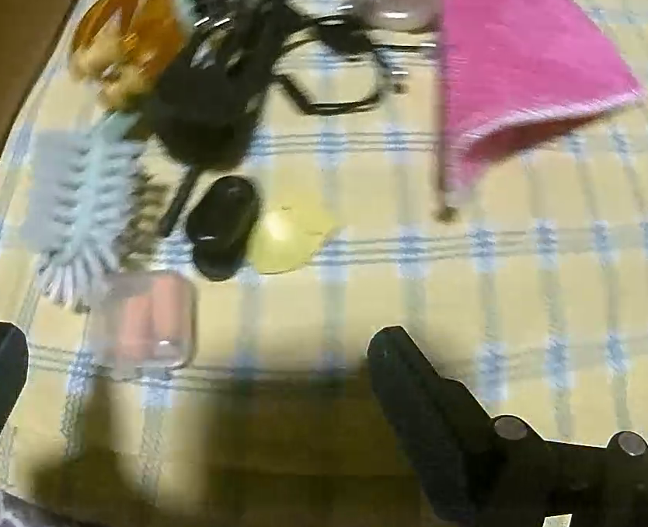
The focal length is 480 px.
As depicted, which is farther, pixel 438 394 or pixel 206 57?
pixel 206 57

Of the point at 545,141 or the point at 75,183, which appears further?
the point at 545,141

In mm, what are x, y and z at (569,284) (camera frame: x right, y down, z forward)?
(98, 11, 173)

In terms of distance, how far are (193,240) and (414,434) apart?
0.345 feet

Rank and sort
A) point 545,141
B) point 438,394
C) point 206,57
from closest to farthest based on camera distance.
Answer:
point 438,394
point 206,57
point 545,141

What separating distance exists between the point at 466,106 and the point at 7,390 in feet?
0.546

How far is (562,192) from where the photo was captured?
186 millimetres

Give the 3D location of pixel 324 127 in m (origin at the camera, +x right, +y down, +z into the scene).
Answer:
(0.001, -0.056, 0.194)

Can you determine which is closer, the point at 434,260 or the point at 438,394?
the point at 438,394

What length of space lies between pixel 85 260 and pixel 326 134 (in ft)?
0.352

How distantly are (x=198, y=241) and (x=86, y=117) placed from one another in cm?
9.0

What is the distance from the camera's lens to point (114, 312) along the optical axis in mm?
151

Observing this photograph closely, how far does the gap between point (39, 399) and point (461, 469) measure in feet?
0.478

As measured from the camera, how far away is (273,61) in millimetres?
197

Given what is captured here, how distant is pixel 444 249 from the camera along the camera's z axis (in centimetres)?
17.6

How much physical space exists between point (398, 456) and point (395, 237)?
0.078 m

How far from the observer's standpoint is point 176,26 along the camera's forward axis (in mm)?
173

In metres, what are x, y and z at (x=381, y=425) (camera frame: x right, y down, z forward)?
(0.021, 0.054, 0.155)

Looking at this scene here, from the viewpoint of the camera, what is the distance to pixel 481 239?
178 millimetres

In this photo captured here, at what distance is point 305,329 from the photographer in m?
0.165

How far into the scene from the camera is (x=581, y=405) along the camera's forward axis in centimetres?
15.7

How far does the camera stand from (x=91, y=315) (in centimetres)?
16.1

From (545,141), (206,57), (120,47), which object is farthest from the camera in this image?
(545,141)
